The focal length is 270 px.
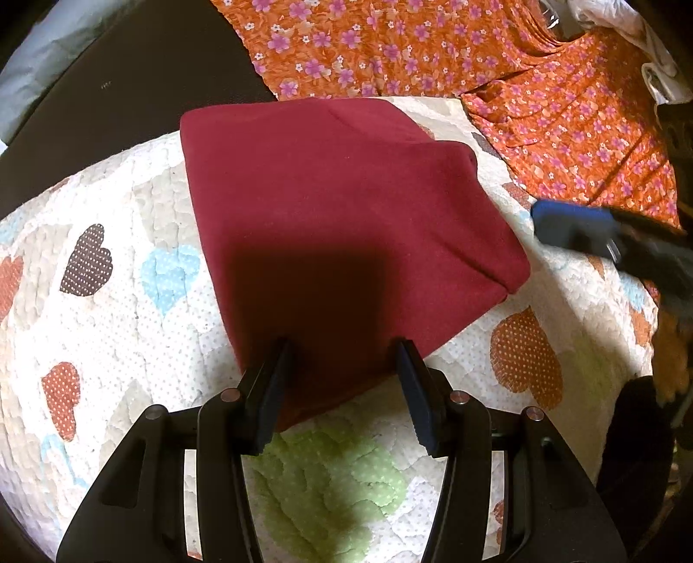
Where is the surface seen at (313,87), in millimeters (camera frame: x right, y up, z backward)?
(-47, 315, -342)

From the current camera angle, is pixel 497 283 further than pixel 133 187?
No

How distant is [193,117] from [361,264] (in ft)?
0.704

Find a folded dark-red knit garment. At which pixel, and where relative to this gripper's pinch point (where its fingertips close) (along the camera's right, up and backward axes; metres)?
(342, 225), offset (0.000, 0.068, -0.019)

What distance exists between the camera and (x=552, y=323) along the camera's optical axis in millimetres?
200

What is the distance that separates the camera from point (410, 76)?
0.379m

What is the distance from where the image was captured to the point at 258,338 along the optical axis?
0.396 ft

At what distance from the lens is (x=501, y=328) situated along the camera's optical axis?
18.3 cm

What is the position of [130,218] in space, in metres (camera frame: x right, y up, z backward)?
(-0.187, 0.058, -0.176)

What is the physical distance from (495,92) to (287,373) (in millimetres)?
640

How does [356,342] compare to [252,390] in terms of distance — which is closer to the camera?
[252,390]

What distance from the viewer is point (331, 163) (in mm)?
169

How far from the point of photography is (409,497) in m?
0.113

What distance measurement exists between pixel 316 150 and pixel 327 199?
0.049 meters

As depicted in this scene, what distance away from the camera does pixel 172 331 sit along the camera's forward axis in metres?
0.143

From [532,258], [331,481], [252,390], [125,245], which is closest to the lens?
[252,390]

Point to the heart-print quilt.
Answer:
(108, 329)

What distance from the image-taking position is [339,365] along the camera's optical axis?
12.2cm
